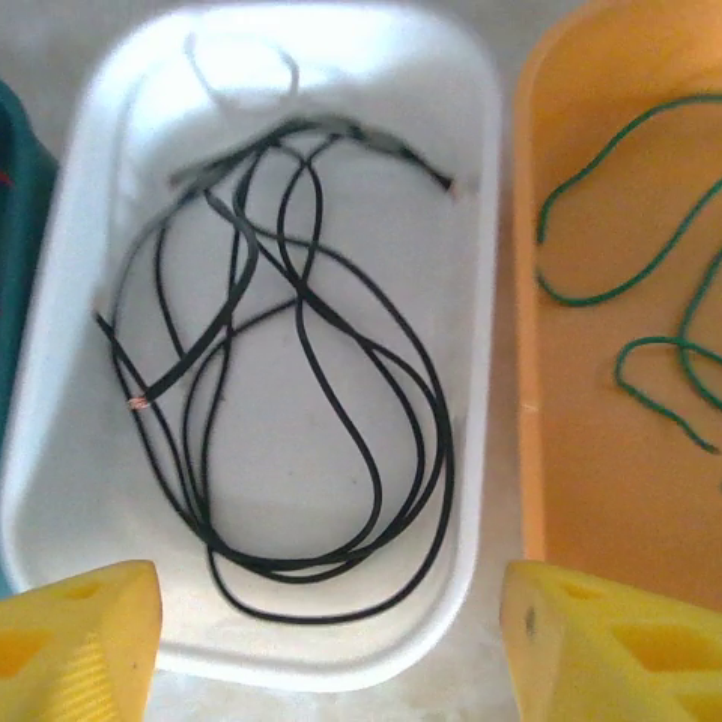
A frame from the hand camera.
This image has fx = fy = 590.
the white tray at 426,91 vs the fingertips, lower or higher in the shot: higher
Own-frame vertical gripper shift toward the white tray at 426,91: up
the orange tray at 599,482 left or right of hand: right
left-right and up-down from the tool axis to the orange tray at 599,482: right by 10.9 cm, down by 7.2 cm
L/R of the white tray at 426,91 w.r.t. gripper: right
